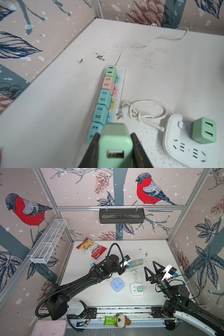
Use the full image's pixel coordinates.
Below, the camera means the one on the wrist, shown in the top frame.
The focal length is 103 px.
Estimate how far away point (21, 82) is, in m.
0.461
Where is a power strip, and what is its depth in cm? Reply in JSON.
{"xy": [121, 84], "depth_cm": 34.6}
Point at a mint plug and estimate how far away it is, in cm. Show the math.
Pixel: (115, 145)
Endpoints: (98, 147), (132, 147)
Size in pixels = 132 - 98 = 34 px
True size ≈ 2.5 cm
Depth = focal length · true size / size in pixels = 103 · 2.5 / 34 = 7.6 cm
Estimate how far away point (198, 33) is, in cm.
45.8
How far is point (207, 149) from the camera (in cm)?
22.2
